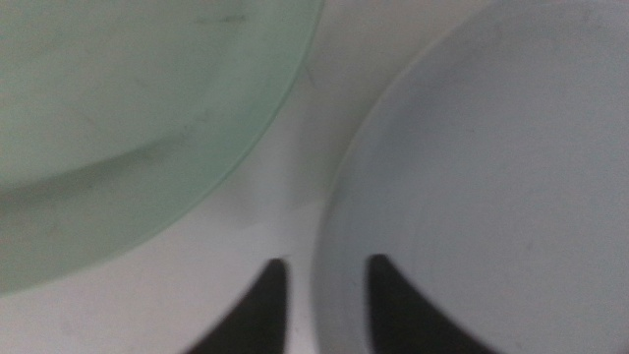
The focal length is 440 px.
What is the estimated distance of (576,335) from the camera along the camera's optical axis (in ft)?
0.635

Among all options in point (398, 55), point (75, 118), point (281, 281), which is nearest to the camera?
point (281, 281)

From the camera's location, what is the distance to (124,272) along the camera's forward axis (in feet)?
0.449

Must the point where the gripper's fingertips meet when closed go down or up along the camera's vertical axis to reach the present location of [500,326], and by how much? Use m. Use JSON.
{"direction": "down", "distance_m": 0.029}

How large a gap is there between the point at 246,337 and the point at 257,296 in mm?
15

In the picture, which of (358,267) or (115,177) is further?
(358,267)

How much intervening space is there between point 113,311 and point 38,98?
66mm

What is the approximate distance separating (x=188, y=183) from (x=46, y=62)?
50 millimetres

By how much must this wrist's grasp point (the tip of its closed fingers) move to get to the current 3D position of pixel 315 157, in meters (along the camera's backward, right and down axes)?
(-0.027, -0.003, -0.038)

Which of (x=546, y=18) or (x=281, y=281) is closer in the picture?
(x=281, y=281)

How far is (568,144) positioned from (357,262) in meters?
0.096

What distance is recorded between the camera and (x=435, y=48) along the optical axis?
0.150m

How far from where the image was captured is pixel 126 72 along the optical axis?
0.126 meters

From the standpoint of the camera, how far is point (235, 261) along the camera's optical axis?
146 millimetres

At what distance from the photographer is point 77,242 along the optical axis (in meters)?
0.129

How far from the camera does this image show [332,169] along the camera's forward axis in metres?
0.149

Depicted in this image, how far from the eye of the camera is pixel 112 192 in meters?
0.131

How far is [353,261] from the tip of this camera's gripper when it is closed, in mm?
35

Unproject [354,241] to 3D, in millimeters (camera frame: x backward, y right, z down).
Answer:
(-152, 14, 22)

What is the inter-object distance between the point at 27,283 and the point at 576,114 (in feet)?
0.641

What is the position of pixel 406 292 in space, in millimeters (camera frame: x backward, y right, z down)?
(-95, 20, 24)

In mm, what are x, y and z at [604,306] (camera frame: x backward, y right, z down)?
(-196, 127, 57)

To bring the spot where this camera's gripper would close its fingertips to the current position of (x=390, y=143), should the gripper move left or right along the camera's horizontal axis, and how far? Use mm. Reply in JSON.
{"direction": "right", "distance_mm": 22}

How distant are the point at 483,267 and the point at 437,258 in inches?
0.82

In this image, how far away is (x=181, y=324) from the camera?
0.145 m

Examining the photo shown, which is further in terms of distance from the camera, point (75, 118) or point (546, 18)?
point (546, 18)

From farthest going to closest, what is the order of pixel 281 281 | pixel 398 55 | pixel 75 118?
pixel 398 55, pixel 75 118, pixel 281 281
